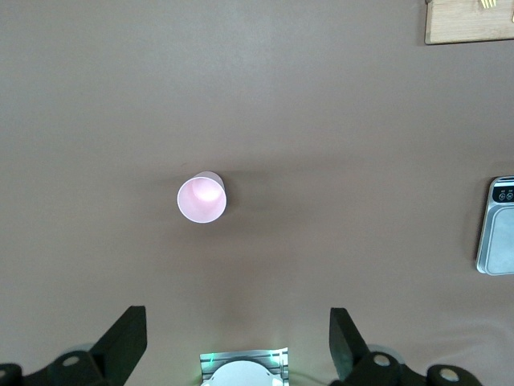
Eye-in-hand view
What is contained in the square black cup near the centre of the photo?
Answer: The cup near the centre is round and pink rather than square and black, and it appears to be empty.
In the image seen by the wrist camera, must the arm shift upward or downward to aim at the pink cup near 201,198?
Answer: up
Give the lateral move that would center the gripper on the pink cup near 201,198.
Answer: left: 9.4 centimetres
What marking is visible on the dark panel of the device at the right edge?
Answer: Small, light-coloured circular symbols
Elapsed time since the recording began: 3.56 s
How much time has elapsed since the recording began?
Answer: 3.56 s
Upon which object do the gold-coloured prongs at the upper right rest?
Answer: The gold-coloured prongs rest on the light wooden board.
